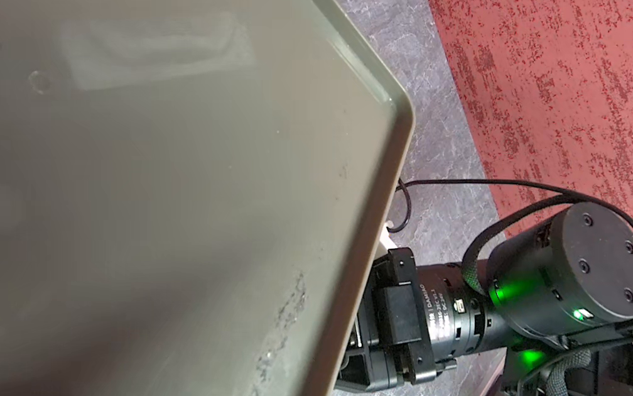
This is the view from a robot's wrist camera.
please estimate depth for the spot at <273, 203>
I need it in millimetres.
It's 141 mm away.
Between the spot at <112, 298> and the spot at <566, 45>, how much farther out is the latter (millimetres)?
The gap is 508 mm.
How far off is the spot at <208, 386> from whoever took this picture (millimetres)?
That's 116 mm.
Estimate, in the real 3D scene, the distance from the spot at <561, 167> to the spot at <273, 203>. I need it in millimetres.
I'd say 665 mm.
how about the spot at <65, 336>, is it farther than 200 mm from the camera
no
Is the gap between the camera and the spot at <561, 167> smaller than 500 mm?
no
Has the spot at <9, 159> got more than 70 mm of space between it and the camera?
yes
